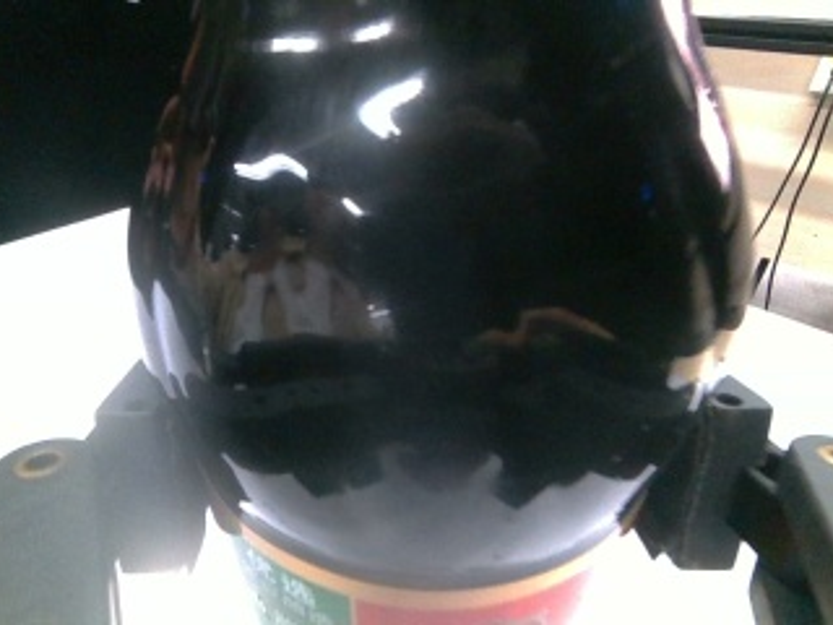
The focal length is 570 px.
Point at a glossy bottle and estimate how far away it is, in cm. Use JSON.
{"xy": [441, 240], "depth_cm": 5.5}
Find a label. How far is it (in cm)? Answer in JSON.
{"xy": [305, 595], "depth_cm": 8.1}
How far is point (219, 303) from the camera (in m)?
0.064
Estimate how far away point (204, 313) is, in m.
0.066
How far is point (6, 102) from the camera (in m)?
0.419
